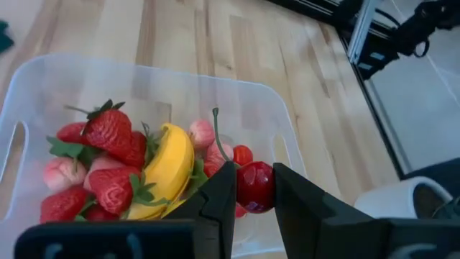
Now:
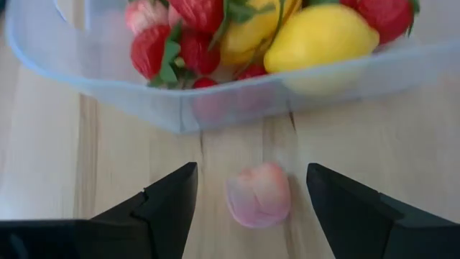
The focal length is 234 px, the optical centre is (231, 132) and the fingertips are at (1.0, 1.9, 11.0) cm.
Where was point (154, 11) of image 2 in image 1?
[73, 176]
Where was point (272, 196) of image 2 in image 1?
out of view
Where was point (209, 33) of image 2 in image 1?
[114, 213]
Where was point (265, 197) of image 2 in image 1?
out of view
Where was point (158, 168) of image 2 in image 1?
out of view
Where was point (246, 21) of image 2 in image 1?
[145, 205]
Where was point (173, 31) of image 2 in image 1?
[85, 205]
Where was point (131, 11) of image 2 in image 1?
[52, 169]
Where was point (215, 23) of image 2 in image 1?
[123, 208]
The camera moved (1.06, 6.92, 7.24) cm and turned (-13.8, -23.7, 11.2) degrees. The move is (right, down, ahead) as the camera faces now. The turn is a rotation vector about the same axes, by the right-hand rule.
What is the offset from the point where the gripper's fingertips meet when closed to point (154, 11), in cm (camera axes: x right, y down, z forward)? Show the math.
In image 1: (73, 176)
Lens distortion: small
Corrected for the turn = (73, 176) rotated by (13.8, 23.7, -11.2) degrees = (194, 133)
Disparity in y = 133 - 11 = 122 px
Pixels from centre = 133 - 132 = 1 px
Depth = (focal length × move down - pixels from centre × move ahead) / disparity = (234 × 6.92 - 1 × 7.24) / 122 = (1619.28 - 7.24) / 122 = 1612.04 / 122 = 13.2 cm
Right of the camera = (x - centre x) × depth / focal length = (154 - 231) × 13.2 / 234 = -4.3 cm
Down from the camera = (y - centre y) × depth / focal length = (11 - 132) × 13.2 / 234 = -6.8 cm
From the fingertips = (right, down, depth) - fingertips = (-4.3, -6.8, 13.2) - (1.0, 1.9, 11.0) = (-5.3, -8.7, 2.2) cm
Between the fingers? no
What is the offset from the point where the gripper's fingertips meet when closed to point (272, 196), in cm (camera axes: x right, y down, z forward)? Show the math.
In image 1: out of view, so can't triangulate
Estimated depth ≈ 12.1 cm
Right of the camera = (x - centre x) × depth / focal length = (272 - 231) × 12.1 / 234 = 2.1 cm
Down from the camera = (y - centre y) × depth / focal length = (196 - 132) × 12.1 / 234 = 3.3 cm
From the fingertips = (right, down, depth) - fingertips = (2.1, 3.3, 12.1) - (1.0, 1.9, 11.0) = (1.1, 1.4, 1.1) cm
Between the fingers? maybe
